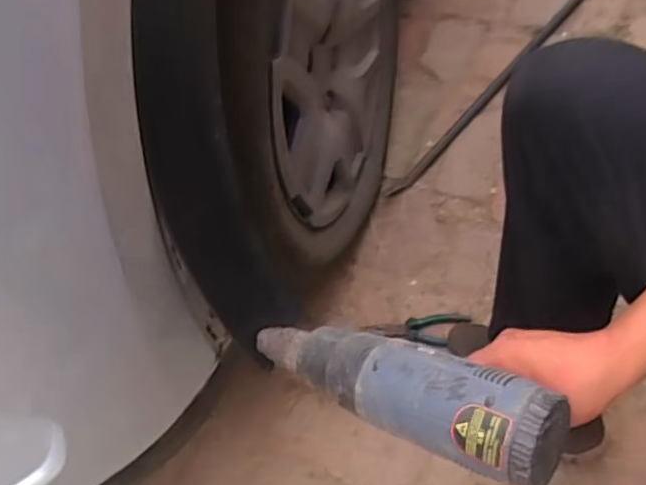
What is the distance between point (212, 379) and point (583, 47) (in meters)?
0.49

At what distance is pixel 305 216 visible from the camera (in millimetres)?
897

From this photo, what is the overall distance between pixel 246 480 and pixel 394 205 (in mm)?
540

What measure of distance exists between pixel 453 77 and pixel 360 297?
54.3 centimetres

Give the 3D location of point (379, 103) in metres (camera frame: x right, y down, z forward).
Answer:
(0.105, -0.247, 1.160)

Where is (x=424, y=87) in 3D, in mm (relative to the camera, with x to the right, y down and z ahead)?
(212, -315, 1316)

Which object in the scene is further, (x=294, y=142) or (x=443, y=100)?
(x=443, y=100)

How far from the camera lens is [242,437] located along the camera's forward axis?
0.97 m

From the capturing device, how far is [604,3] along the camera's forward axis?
1381 mm

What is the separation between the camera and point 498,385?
42.1 centimetres

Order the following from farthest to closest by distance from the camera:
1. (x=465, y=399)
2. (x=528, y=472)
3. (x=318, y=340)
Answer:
(x=318, y=340), (x=465, y=399), (x=528, y=472)

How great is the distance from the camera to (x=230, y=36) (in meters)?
0.65

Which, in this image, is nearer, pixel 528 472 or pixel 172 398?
pixel 528 472

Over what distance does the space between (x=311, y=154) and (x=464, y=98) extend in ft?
1.79

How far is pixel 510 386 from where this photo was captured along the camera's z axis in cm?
41.5

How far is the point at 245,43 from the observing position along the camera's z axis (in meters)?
0.67

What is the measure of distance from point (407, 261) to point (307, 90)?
1.297 feet

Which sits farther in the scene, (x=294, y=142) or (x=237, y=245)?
(x=294, y=142)

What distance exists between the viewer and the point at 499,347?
49.1 centimetres

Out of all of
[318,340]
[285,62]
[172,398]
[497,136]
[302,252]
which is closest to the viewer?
[318,340]

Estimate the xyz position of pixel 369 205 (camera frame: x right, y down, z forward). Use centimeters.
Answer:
(8.6, -6.4, 113.9)

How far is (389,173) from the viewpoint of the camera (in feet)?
3.89

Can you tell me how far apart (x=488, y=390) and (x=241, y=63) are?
0.42m
